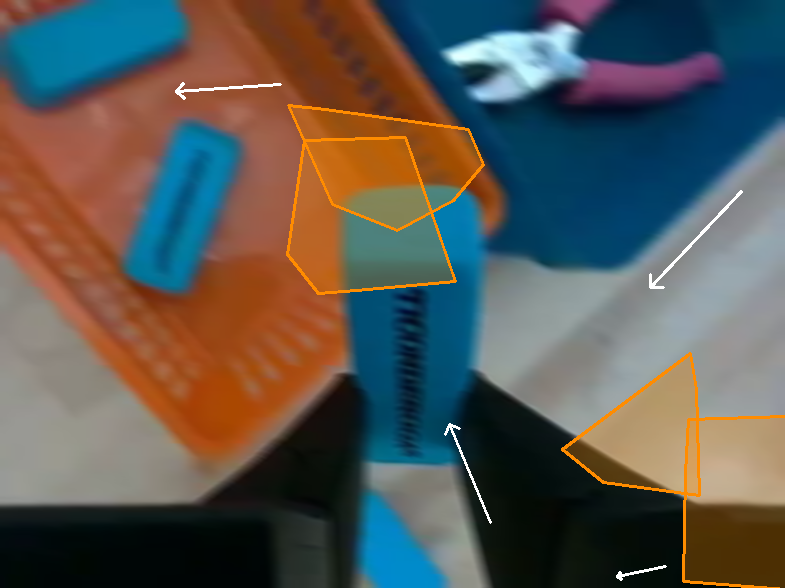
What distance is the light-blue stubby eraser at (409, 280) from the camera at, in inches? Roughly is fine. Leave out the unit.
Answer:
3
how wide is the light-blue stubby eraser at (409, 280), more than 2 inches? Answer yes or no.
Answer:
no
